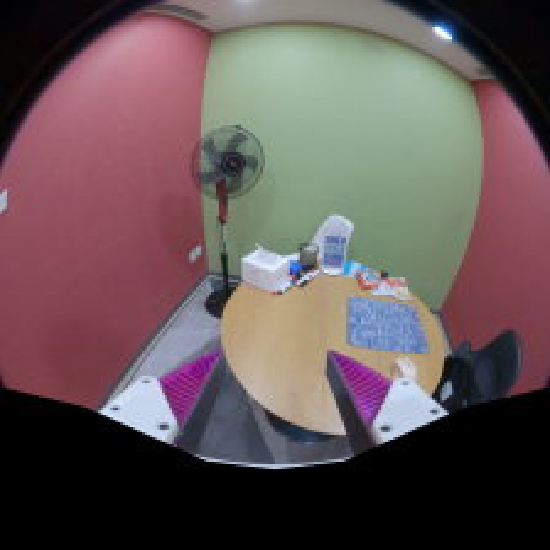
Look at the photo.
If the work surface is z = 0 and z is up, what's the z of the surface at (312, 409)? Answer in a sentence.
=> It's 0.0 cm up.
